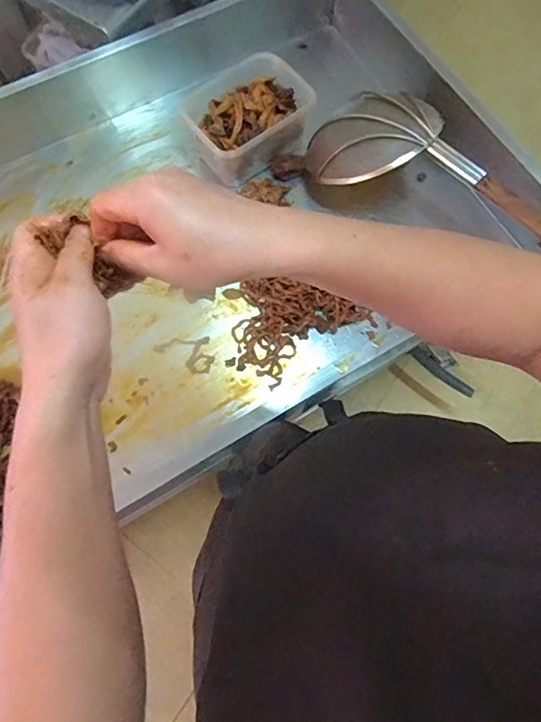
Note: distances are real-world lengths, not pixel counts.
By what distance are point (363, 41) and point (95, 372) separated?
0.973m

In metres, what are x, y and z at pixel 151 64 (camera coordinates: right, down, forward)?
(-0.258, -0.645, 1.022)

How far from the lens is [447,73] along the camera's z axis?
2.673 feet

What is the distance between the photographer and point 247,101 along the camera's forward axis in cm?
85.0

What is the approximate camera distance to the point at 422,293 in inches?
12.53

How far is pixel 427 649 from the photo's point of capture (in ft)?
0.698

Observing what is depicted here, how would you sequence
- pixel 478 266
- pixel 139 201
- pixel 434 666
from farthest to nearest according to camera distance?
1. pixel 478 266
2. pixel 139 201
3. pixel 434 666

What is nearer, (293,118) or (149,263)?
(149,263)

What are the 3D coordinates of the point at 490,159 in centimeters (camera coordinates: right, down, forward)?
(36.7, -33.6, 78.2)

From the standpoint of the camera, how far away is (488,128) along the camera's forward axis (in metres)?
0.774

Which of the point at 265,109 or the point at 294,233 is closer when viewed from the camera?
the point at 294,233

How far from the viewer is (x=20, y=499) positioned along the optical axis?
28.5 cm

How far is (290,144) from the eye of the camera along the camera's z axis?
1.024m

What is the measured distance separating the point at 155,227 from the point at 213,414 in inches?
22.30

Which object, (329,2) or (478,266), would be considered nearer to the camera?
(478,266)

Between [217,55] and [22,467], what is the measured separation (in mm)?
1059

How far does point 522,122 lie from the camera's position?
5.046ft

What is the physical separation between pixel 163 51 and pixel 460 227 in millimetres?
739

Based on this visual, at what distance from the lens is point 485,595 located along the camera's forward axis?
0.709ft

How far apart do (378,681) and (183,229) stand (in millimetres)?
242

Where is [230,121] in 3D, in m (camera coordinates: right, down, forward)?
(-0.072, -0.431, 0.849)

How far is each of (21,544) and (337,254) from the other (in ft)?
0.817

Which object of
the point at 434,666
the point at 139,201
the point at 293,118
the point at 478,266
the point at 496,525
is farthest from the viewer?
the point at 293,118
